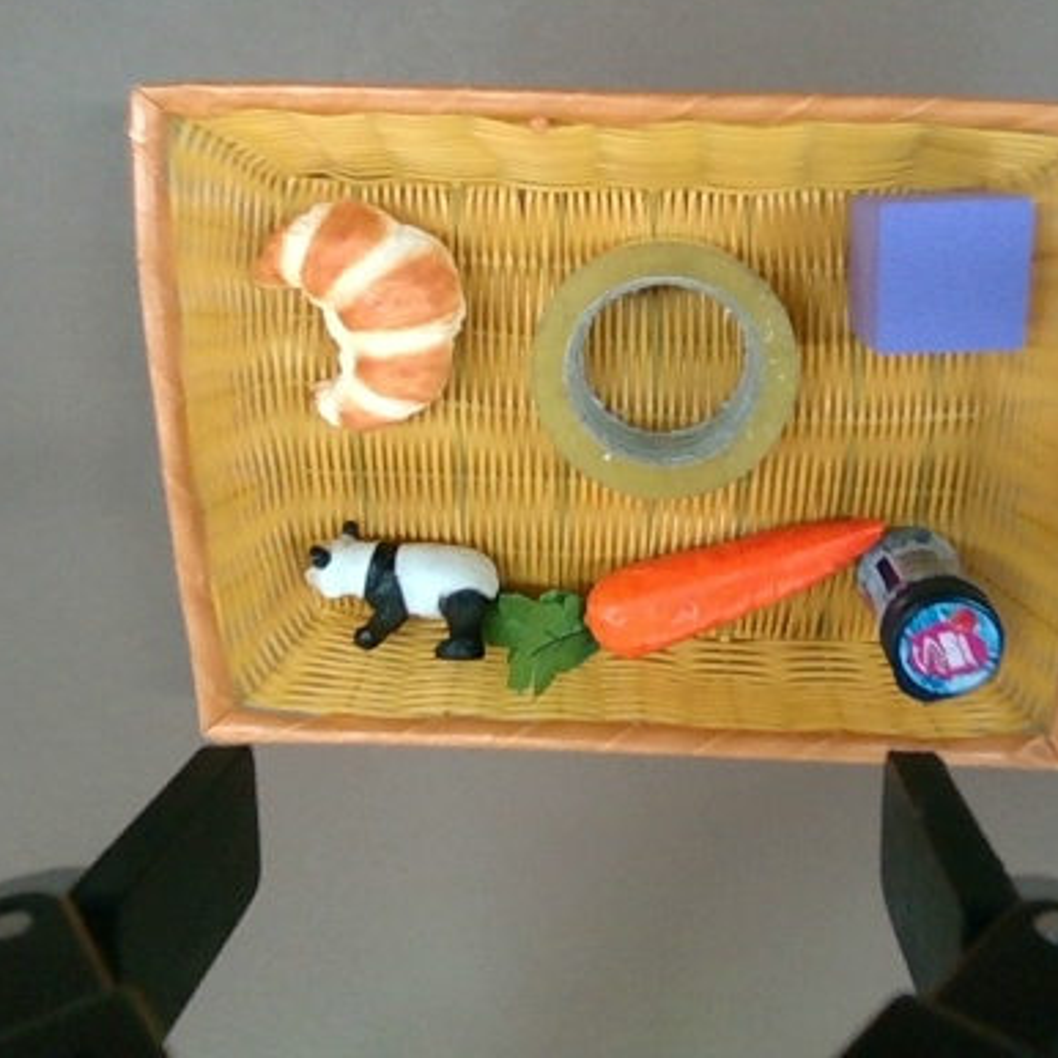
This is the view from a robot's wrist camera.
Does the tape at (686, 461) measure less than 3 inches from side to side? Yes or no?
no

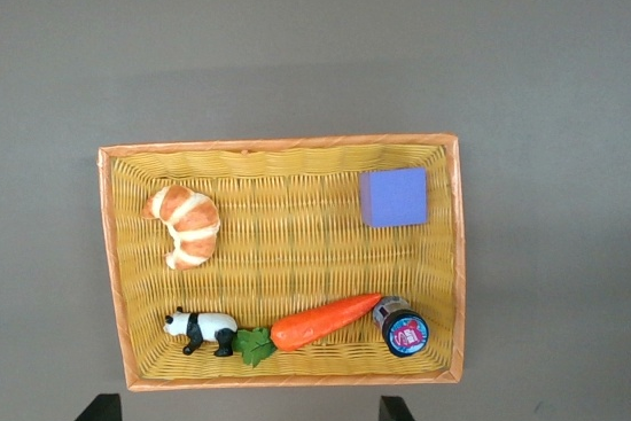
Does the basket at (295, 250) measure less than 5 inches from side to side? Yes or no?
no

